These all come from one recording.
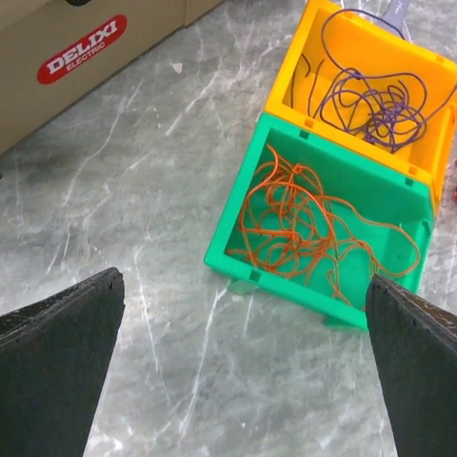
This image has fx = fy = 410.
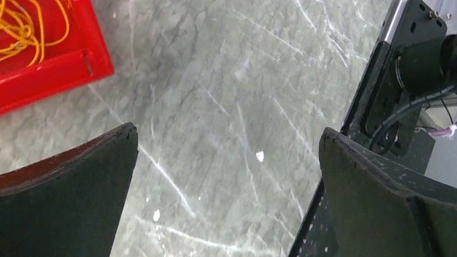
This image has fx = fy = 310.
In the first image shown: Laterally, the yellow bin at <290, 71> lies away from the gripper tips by 1.0 inches to the right.
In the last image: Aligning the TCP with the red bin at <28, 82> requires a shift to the left.
